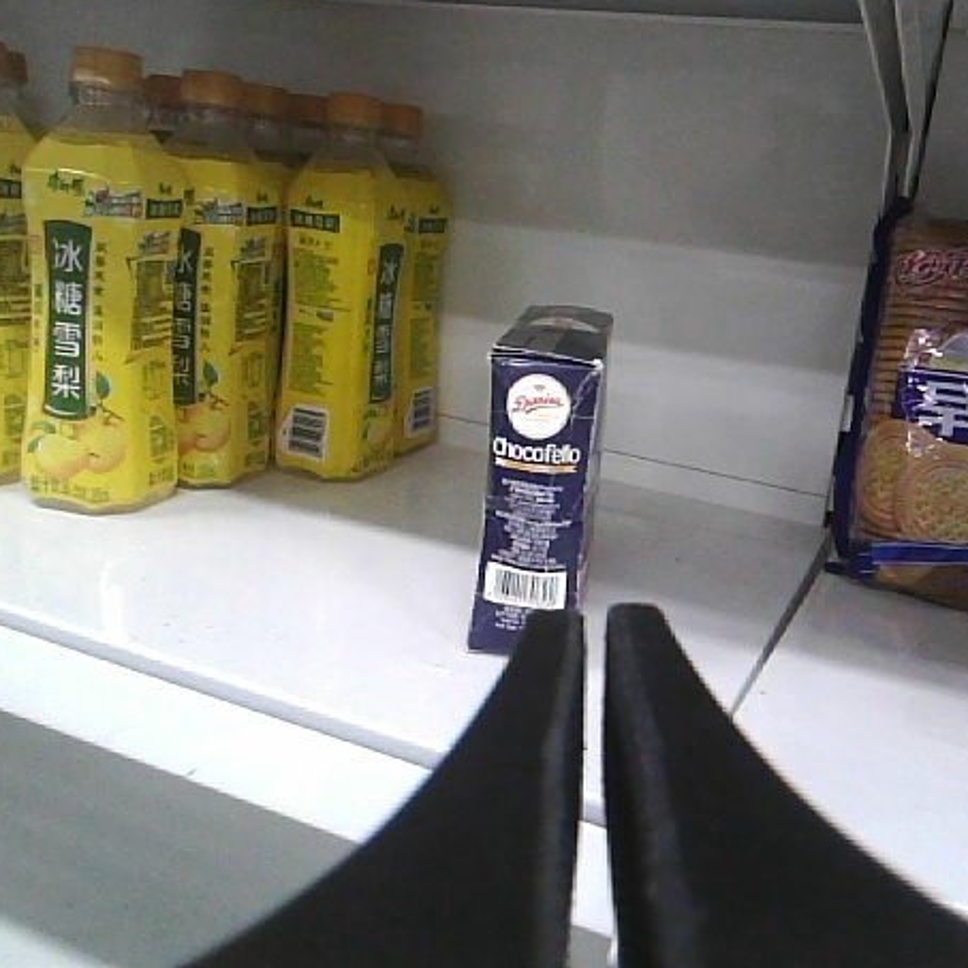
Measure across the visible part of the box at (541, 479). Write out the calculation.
Real span ≈ 4.2 cm
Edge pixels: (487, 475), (596, 485)
Apparent span = sqrt((596 - 487)^2 + (485 - 475)^2) = 109 px
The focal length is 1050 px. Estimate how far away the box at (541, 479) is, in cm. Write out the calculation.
Distance = focal length * real span / apparent span = 1050 * 4.2 / 109 = 40.5 cm
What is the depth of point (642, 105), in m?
0.625
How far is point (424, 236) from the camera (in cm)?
63.8
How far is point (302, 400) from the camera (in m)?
0.597
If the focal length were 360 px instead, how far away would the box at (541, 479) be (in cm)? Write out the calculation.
Distance = focal length * real span / apparent span = 360 * 4.2 / 109 = 13.9 cm
